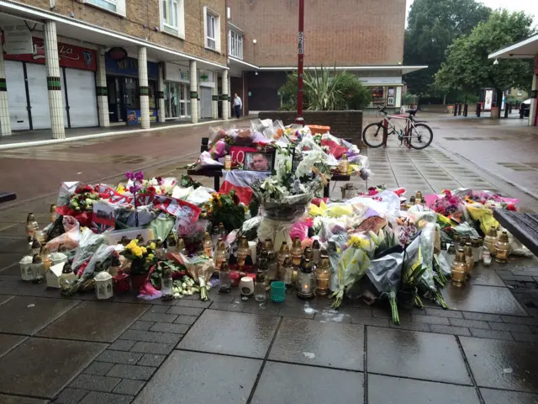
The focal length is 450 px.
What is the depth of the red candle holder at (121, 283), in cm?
339.8
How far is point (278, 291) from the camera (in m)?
3.24
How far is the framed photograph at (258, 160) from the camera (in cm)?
521.5
